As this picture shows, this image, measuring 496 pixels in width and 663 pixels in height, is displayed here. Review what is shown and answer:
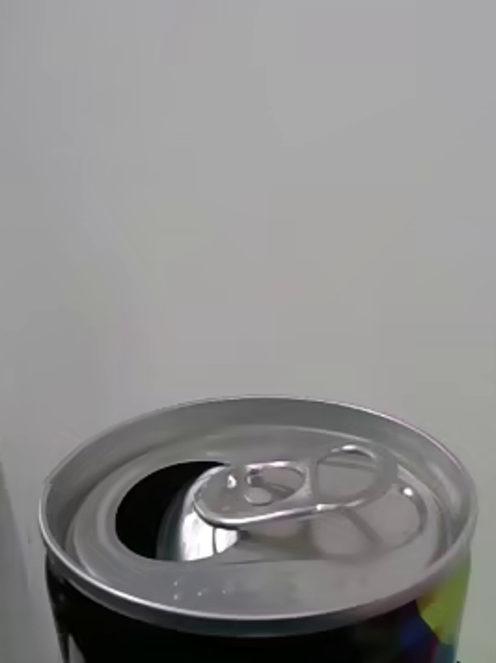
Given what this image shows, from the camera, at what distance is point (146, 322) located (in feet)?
2.747

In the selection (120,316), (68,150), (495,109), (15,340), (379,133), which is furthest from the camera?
(15,340)

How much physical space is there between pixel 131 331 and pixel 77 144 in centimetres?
27.4

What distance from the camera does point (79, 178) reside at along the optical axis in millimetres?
979

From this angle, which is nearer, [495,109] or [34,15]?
[495,109]

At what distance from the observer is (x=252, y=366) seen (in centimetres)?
66.7

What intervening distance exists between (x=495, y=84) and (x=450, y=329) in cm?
14.9

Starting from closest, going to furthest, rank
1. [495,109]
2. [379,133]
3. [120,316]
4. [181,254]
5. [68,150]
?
[495,109]
[379,133]
[181,254]
[120,316]
[68,150]

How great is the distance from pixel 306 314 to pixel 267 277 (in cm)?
6.1

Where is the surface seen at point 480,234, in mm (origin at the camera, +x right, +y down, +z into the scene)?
(144, -59, 465)

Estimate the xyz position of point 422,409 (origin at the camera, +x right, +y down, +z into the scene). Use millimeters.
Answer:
(121, 55, 504)

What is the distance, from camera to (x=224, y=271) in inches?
27.64

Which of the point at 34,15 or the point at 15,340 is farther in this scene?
the point at 15,340

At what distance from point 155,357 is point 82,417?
23.5cm

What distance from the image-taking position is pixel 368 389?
0.546 m

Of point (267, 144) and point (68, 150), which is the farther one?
point (68, 150)

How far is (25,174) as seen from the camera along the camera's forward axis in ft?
3.760

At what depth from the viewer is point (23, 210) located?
3.810 feet

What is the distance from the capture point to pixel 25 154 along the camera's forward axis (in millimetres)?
1140

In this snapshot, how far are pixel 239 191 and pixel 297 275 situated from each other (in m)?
0.113

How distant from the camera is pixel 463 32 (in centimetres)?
47.6

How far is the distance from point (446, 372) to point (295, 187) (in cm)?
21.3

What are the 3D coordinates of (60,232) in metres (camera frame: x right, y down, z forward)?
(-0.259, -0.134, 1.042)
